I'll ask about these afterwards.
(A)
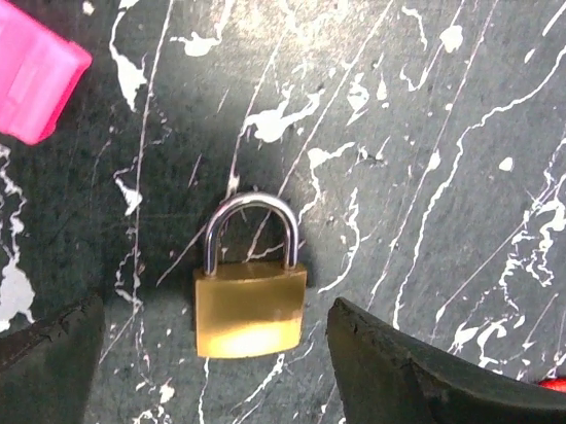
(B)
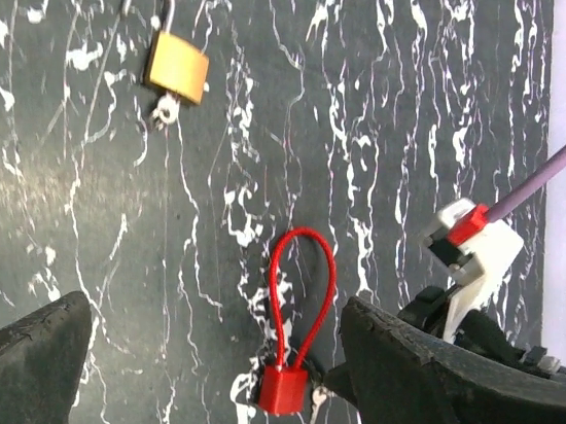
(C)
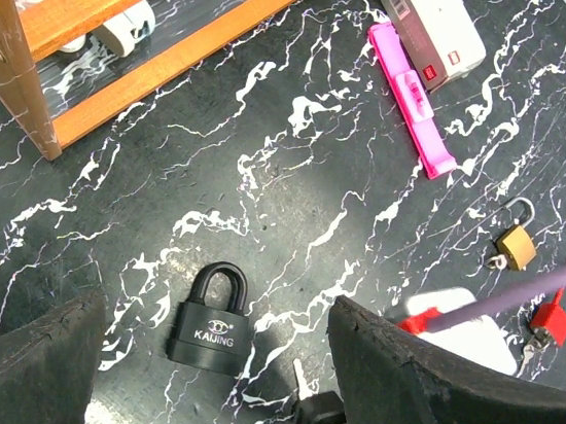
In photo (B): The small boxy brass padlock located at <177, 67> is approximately 3.8 centimeters in width.
